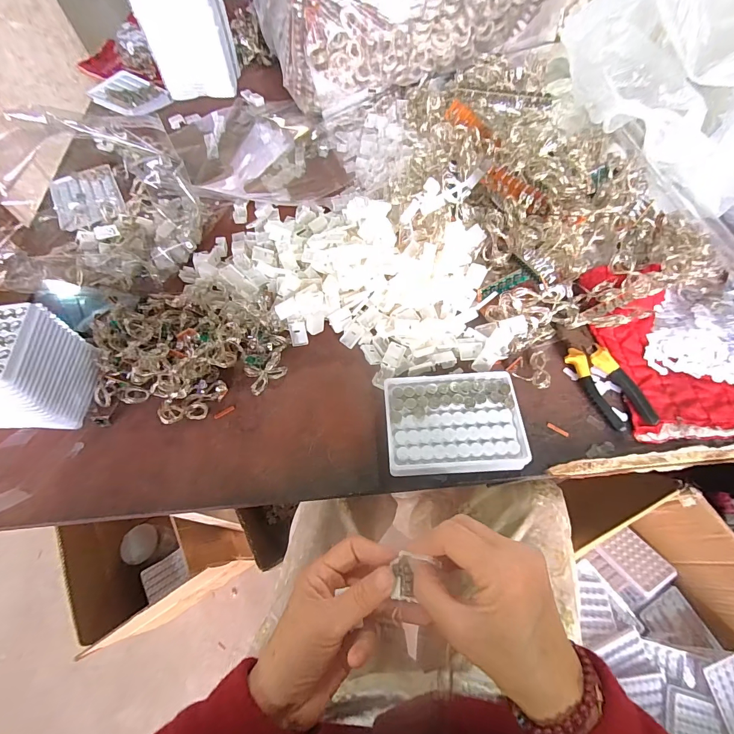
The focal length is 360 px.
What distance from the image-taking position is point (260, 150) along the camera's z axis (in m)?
0.617

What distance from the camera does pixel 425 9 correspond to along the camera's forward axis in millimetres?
486

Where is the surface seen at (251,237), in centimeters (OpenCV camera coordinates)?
(-16.3, -18.2, 51.4)

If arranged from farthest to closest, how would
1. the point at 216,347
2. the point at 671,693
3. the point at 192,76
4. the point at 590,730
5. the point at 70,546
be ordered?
1. the point at 70,546
2. the point at 192,76
3. the point at 671,693
4. the point at 216,347
5. the point at 590,730

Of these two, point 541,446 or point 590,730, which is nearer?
point 590,730

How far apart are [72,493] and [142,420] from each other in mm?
90

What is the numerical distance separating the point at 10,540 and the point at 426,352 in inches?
51.17

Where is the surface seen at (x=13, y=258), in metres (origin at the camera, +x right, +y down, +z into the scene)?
(-0.411, -0.126, 0.423)

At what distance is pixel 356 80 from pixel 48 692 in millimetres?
1455

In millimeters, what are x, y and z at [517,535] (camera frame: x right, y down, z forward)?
(184, 206, 445)

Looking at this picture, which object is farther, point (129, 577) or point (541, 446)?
point (129, 577)

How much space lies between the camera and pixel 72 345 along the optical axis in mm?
391

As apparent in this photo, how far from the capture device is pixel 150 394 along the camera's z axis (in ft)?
1.339

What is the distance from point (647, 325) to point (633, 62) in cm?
28.6

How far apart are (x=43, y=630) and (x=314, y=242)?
3.922 ft

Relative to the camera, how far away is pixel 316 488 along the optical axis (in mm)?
360

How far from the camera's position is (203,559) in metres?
0.758

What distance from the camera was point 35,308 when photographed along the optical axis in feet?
1.177

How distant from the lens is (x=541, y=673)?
0.693 ft

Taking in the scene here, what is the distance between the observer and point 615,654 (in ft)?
1.816

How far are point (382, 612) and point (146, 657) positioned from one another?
942 millimetres

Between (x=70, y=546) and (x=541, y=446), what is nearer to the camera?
(x=541, y=446)

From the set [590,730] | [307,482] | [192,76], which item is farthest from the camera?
[192,76]
